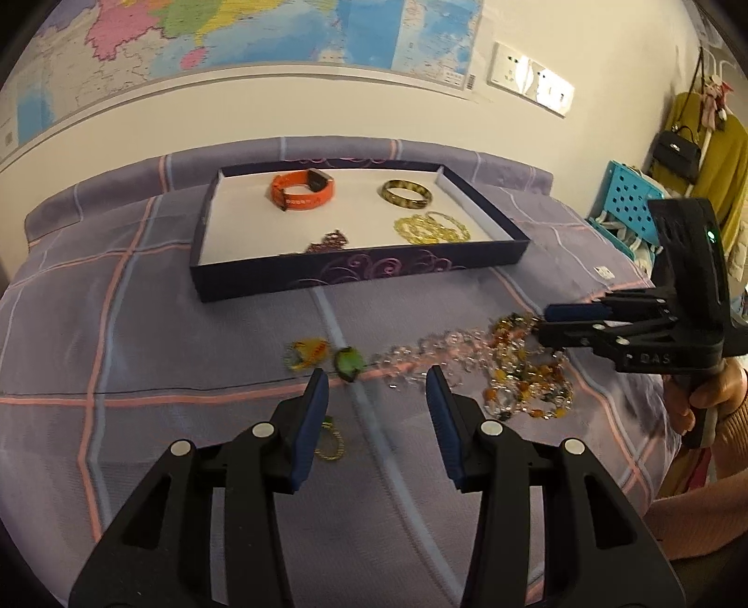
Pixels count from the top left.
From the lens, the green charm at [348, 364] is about 15.6 cm away.
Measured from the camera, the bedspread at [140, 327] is 14.6 cm away.
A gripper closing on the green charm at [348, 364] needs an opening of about 1.7 cm.
